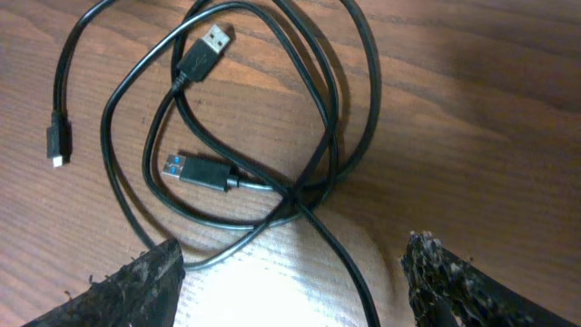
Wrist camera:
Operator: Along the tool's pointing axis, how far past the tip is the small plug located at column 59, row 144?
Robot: 4.0 inches
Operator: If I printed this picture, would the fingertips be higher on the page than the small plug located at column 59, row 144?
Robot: no
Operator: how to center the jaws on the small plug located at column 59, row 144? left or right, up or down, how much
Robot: left: 5.8 inches, up: 0.1 inches
